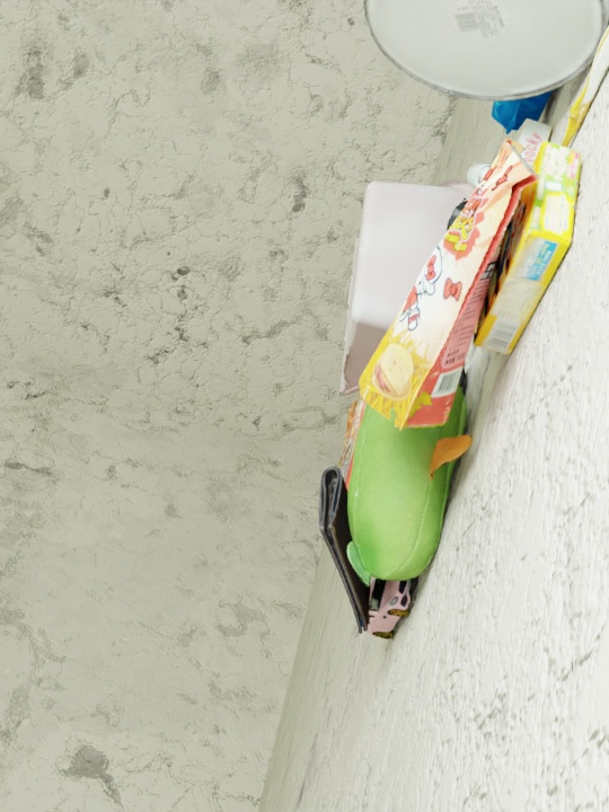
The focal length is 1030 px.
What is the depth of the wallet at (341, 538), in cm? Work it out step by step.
Edge pixels: (324, 471), (362, 632)
Actual size ≈ 14.8 cm
Size in the image = √((362 − 324)² + (632 − 471)²) = 165 px
Depth = focal length × actual size / size in the image = 1030 × 14.8 / 165 = 92.4 cm
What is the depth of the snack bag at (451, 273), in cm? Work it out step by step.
Edge pixels: (531, 169), (390, 421)
Actual size ≈ 20.8 cm
Size in the image = √((531 − 390)² + (421 − 169)²) = 289 px
Depth = focal length × actual size / size in the image = 1030 × 20.8 / 289 = 74.1 cm
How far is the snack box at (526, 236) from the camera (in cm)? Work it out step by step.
Edge pixels: (566, 146), (503, 353)
Actual size ≈ 15.6 cm
Size in the image = √((566 − 503)² + (353 − 146)²) = 216 px
Depth = focal length × actual size / size in the image = 1030 × 15.6 / 216 = 74.4 cm
